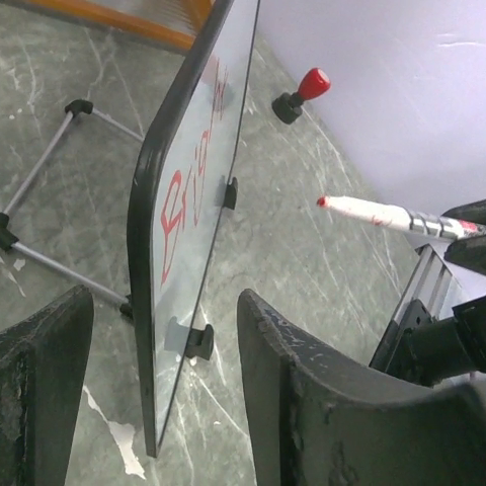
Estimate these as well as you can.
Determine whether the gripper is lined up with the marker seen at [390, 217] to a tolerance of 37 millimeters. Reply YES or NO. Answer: NO
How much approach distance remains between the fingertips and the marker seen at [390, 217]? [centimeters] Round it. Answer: 4
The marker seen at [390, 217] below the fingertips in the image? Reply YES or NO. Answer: NO
